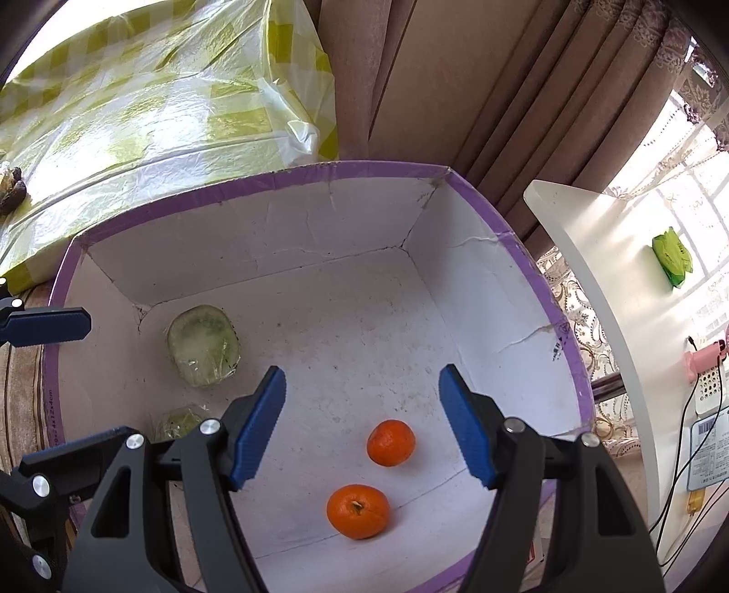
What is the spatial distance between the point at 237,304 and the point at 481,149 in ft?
2.29

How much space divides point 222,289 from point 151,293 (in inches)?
2.74

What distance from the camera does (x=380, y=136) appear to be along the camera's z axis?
565mm

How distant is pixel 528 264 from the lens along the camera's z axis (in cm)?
18.5

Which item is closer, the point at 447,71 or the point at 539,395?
the point at 539,395

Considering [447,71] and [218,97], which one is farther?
[447,71]

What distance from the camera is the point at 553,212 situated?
21.9 centimetres

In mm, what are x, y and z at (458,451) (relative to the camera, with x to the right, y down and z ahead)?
(85, 135, 217)

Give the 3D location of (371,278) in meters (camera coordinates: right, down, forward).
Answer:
(0.007, -0.022, 0.278)

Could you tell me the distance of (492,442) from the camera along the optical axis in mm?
67

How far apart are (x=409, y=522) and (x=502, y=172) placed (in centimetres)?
70.4

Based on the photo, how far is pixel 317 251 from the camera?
25.6 cm

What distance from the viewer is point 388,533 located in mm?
172

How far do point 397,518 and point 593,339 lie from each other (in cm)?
97.4

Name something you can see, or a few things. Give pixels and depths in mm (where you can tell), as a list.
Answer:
- white tabletop (592, 283): 191 mm
- yellow-checked plastic cloth (160, 105): 192 mm
- green packet (671, 258)

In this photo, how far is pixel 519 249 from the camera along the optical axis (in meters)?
0.19

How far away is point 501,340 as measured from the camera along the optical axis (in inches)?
8.65

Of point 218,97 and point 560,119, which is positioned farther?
point 560,119
